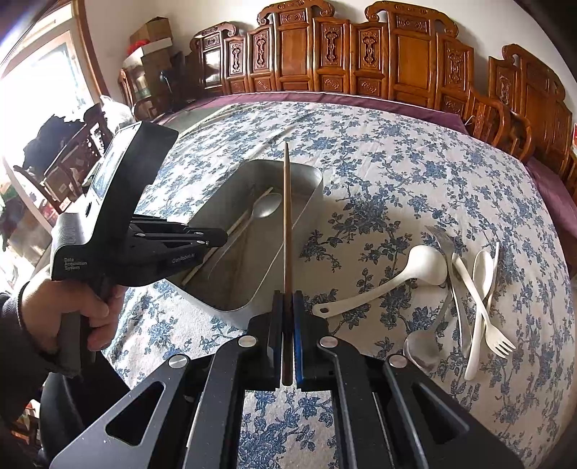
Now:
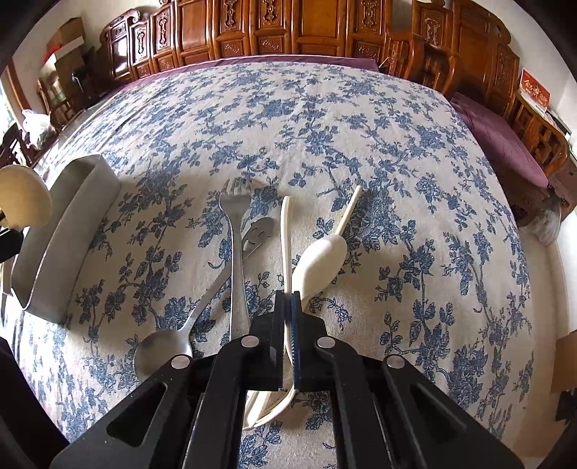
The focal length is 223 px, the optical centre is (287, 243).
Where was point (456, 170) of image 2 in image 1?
[538, 235]
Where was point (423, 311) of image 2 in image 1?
[530, 320]
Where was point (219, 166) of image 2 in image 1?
[419, 213]
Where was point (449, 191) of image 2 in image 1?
[536, 251]
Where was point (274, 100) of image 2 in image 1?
[428, 161]
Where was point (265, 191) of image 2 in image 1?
[456, 239]
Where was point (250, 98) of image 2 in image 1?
[408, 153]
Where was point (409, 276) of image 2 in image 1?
[524, 300]
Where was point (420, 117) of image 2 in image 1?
[516, 189]
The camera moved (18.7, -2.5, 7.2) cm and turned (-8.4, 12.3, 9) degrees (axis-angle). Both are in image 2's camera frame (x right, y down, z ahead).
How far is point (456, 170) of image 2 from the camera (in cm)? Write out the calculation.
In image 1: (538, 235)
Lens distortion: too large to triangulate
Depth ≈ 21.7 cm
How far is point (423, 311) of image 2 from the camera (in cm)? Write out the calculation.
In image 1: (530, 320)
Lens distortion: too large to triangulate
Depth ≈ 14.2 cm
